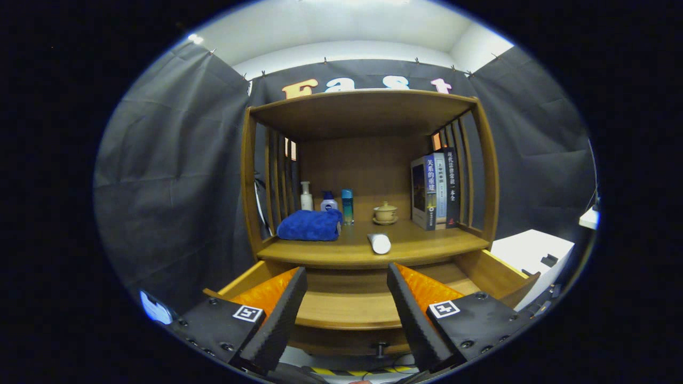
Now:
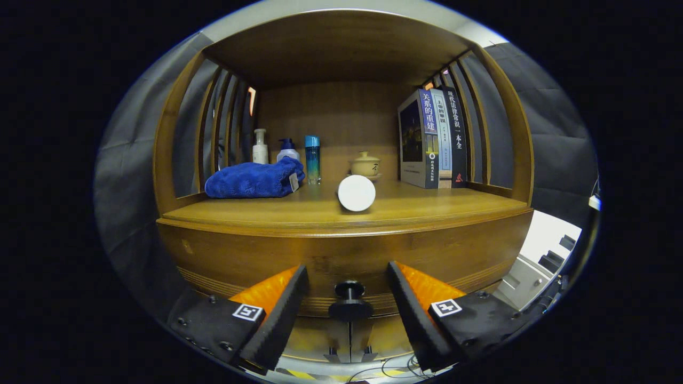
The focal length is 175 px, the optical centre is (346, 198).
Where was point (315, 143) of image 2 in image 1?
[349, 195]
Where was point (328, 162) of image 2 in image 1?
[359, 208]
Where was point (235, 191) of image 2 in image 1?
[303, 237]
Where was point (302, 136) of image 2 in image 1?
[339, 187]
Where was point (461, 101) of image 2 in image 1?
[457, 158]
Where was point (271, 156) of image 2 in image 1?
[315, 202]
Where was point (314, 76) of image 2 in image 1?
[344, 133]
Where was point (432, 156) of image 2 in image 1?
[431, 209]
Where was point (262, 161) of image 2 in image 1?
[309, 207]
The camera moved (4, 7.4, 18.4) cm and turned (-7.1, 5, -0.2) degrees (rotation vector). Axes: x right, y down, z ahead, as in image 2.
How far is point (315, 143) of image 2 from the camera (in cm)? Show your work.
Same point in image 1: (349, 195)
Lens distortion: too large to triangulate
Depth ≈ 44.2 cm
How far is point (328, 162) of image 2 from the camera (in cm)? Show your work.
Same point in image 1: (359, 208)
Lens distortion: too large to triangulate
Depth ≈ 50.7 cm
